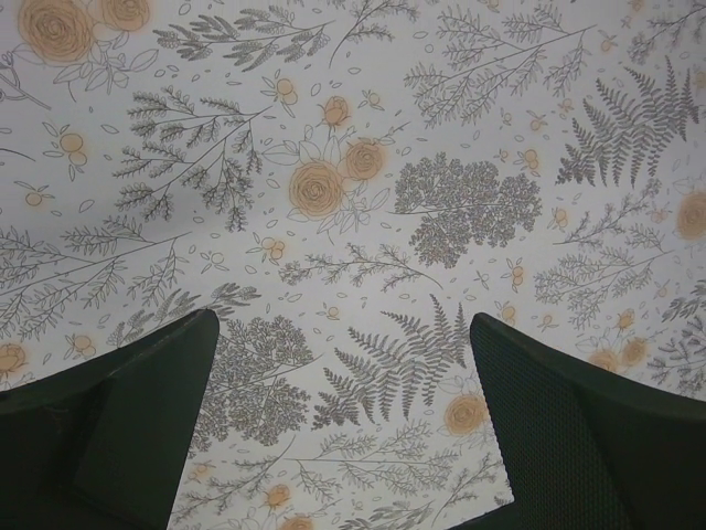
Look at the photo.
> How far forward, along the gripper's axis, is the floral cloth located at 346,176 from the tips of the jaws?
0.171 m.
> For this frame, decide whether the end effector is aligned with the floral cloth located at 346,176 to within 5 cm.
No.
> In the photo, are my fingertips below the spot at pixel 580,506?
No.
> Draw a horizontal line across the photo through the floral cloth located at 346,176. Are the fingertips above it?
No.
